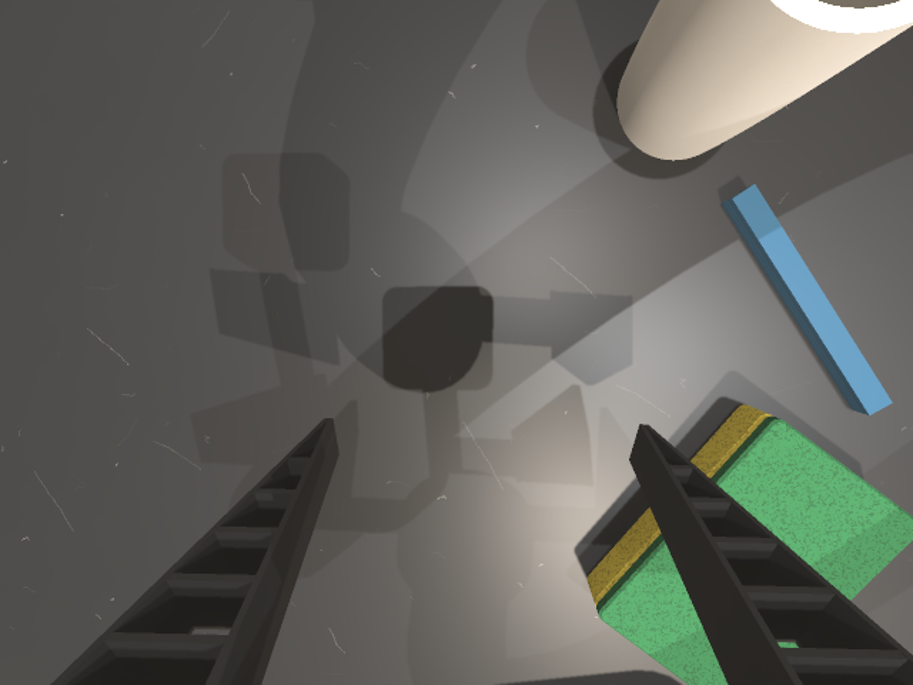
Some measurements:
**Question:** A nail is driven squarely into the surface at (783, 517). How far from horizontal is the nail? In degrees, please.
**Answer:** 90°.

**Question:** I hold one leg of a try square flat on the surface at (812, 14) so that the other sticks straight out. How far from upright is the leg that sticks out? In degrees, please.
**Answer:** 0°.

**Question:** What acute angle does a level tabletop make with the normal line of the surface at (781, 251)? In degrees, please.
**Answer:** 90°.

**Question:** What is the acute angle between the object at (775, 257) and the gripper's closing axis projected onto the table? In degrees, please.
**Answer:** 55°.

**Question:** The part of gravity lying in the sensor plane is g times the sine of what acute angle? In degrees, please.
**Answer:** 8°.

